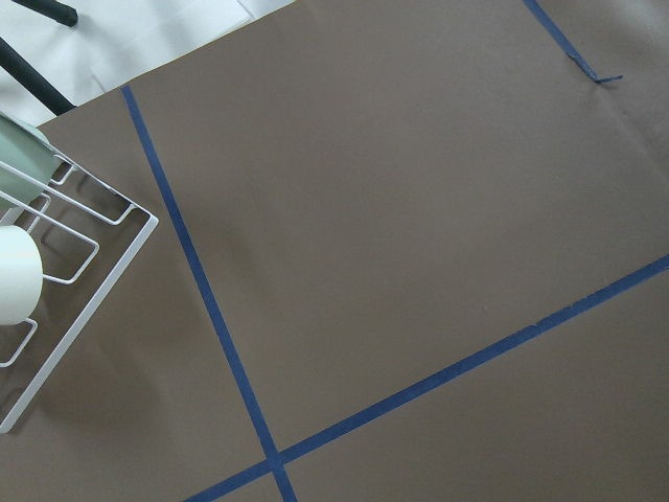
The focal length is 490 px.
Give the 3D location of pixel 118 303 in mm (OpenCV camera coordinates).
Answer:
(-193, 45, 435)

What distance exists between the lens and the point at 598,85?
44.0 centimetres

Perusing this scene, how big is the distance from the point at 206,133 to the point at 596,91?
0.364 m

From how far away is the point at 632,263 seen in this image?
39.3 centimetres

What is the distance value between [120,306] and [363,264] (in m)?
0.219

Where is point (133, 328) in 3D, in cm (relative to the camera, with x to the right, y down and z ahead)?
(-17.7, 6.6, 42.7)

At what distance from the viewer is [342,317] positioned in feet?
1.339

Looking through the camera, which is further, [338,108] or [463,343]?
[338,108]

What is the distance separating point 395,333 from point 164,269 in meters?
0.213

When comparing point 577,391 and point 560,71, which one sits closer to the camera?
point 577,391

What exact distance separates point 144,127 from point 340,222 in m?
0.223

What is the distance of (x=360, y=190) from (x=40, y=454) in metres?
0.353

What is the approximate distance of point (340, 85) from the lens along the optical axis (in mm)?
471

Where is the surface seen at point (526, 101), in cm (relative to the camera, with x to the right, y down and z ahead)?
(17.4, -13.8, 44.3)

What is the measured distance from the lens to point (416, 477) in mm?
369

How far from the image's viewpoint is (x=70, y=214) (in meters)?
0.463

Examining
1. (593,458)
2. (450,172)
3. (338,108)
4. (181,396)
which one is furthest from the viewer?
(338,108)

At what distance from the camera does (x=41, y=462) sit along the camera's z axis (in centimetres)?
40.4

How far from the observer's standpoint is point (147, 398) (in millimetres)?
408

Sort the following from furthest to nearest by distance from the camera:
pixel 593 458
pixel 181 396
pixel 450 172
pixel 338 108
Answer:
pixel 338 108, pixel 450 172, pixel 181 396, pixel 593 458

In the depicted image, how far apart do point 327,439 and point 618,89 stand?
0.397 metres

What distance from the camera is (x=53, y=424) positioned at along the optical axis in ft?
1.350

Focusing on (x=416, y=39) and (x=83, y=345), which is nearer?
(x=83, y=345)
